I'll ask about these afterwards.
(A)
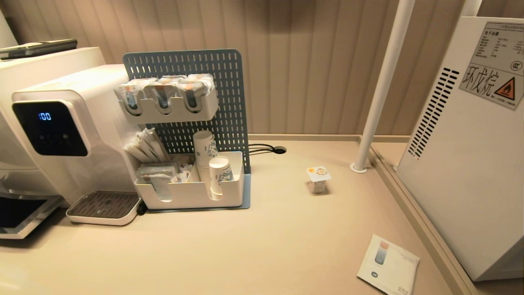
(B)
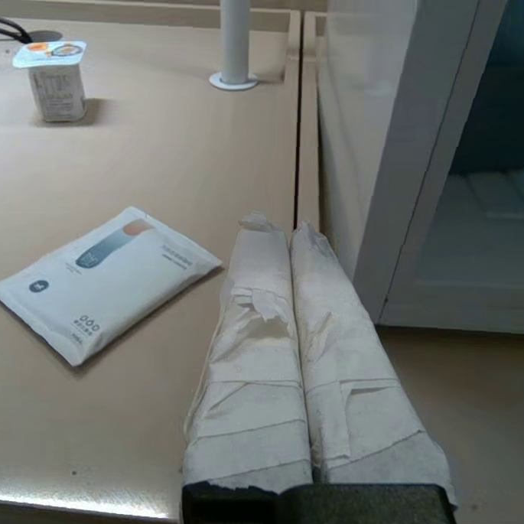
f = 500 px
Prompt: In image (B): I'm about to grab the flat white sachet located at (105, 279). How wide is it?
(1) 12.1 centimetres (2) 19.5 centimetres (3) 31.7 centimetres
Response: (1)

